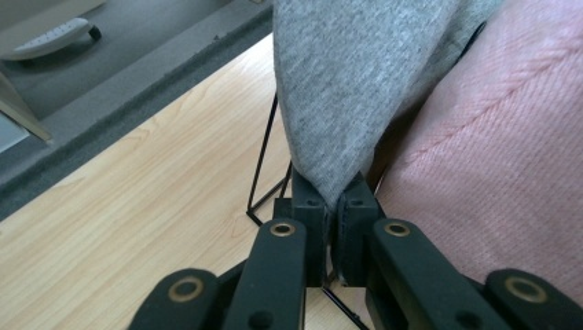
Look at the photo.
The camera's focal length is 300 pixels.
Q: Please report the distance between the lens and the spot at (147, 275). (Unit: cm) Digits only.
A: 25.5
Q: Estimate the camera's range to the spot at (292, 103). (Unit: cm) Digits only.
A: 8.4
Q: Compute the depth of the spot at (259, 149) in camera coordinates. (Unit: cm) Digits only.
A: 31.5
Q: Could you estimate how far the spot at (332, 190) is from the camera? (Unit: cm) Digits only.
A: 8.7
